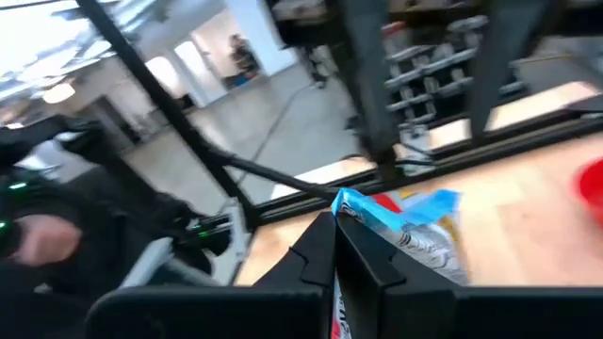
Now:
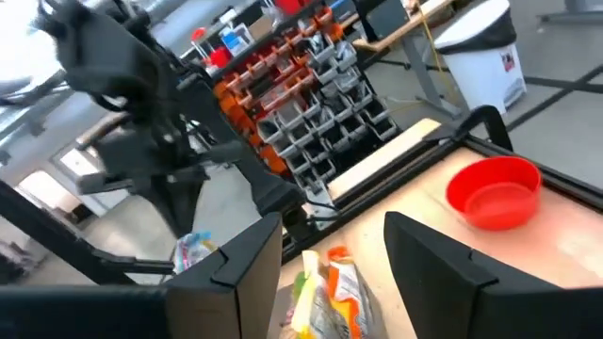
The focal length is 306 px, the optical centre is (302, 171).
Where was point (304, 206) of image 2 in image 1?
[395, 148]
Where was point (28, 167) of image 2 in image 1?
[153, 50]
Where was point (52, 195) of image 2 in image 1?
[168, 80]
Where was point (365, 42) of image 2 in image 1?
out of view
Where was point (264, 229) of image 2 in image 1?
on the gripper
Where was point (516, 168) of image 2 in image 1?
out of view
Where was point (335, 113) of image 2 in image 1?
[453, 52]
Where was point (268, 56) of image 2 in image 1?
out of view
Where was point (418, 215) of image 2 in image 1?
[526, 190]
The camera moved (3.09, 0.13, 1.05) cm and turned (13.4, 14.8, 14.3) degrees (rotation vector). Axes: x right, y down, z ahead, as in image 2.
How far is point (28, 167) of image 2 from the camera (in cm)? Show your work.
Same point in image 1: (153, 50)
Lens distortion: small
Corrected for the turn = (153, 50) rotated by (-13.4, -14.8, -14.3) degrees = (29, 167)
Disparity in x = 29 - 28 = 1 px, too small to triangulate
Depth ≈ 459.7 cm
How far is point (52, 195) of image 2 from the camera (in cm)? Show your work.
Same point in image 1: (168, 80)
Lens distortion: small
Corrected for the turn = (168, 80) rotated by (-13.4, -14.8, -14.3) degrees = (53, 196)
Disparity in x = 53 - 52 = 1 px, too small to triangulate
Depth ≈ 480.3 cm
